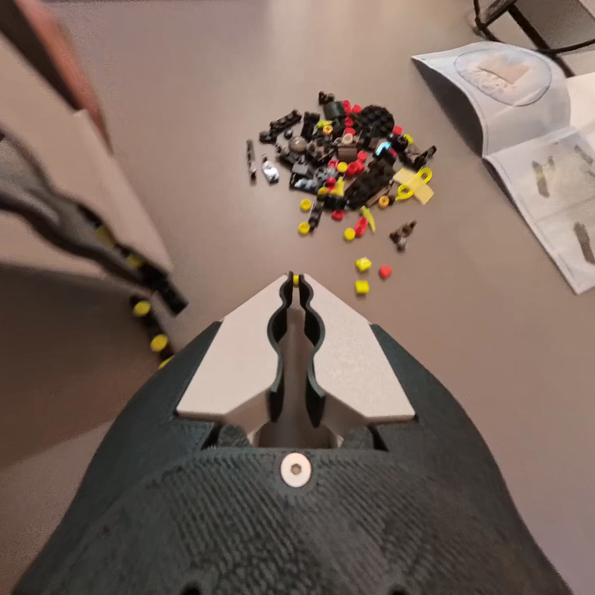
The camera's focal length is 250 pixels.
- I need the actual distance from the open instruction booklet at (531, 145) to the spot at (103, 372), not the on-screen one. [cm] Reply in plain English.
- approx 38.0 centimeters
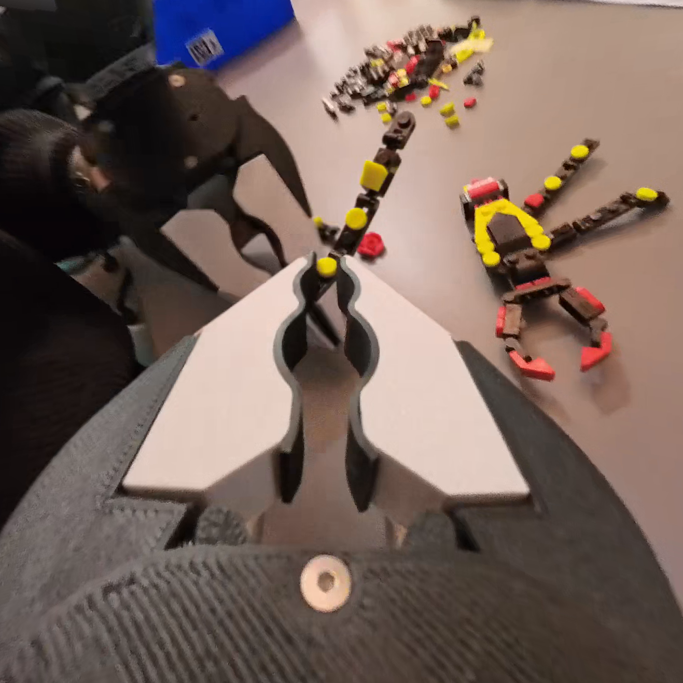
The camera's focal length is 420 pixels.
- I need the actual distance from the blue bin at (224, 12) to the black lego leg strip at (375, 180), not the on-screen one. [cm] Reply in plain English.
- approx 52.4 centimeters
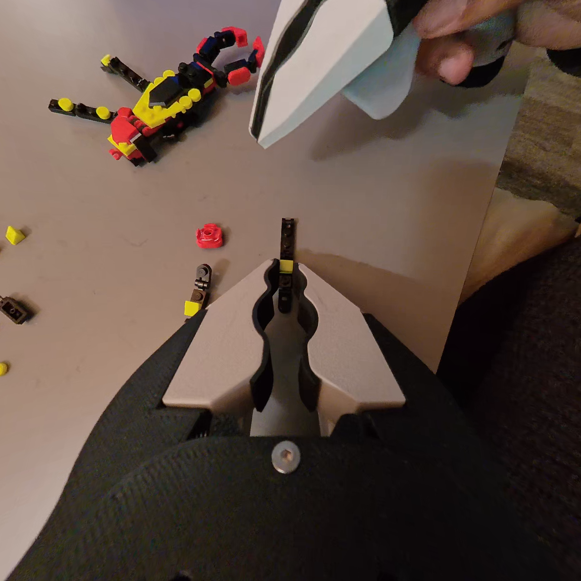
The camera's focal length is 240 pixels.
- I need the actual distance from the thin black lego strip at (287, 239) to the spot at (437, 398), not the on-screen one. [cm] Reply in plain English.
- approx 11.7 centimeters
